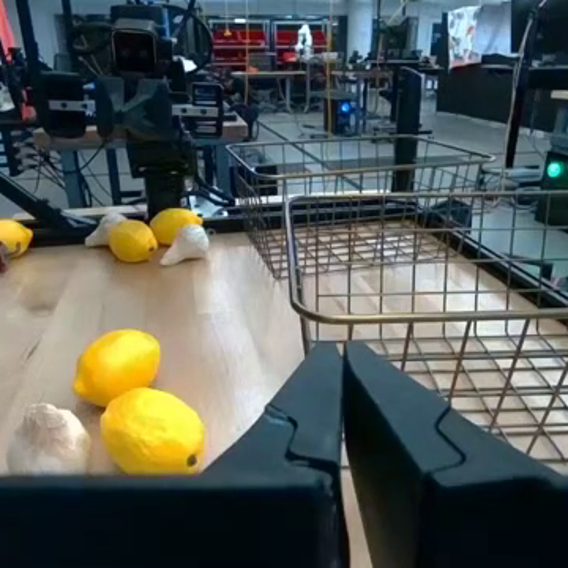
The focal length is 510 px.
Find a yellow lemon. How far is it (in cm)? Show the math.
Location: (150, 425)
Edges: (101, 431), (202, 431)
Size in the image = 202 − 101 = 101 px
True size ≈ 5.9 cm
Depth = focal length × true size / size in the image = 510 × 5.9 / 101 = 29.8 cm
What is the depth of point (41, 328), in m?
0.48
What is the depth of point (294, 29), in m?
4.49
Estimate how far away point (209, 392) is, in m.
0.38
